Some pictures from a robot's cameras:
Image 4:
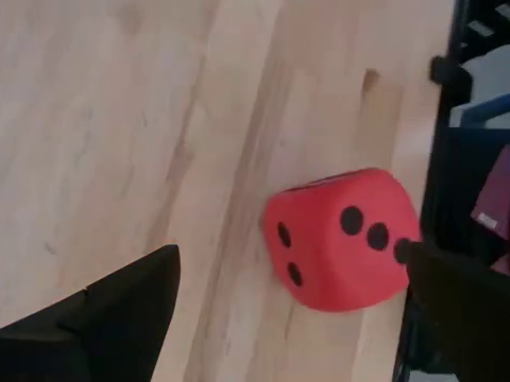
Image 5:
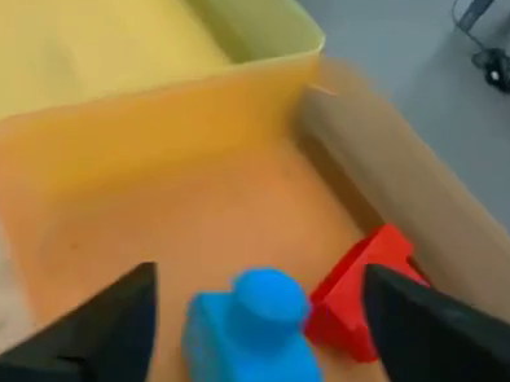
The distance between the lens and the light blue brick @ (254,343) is 0.150 m.
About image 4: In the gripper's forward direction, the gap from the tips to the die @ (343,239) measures 0.074 m.
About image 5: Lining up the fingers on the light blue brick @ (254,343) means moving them 0.000 m left and 0.042 m down.
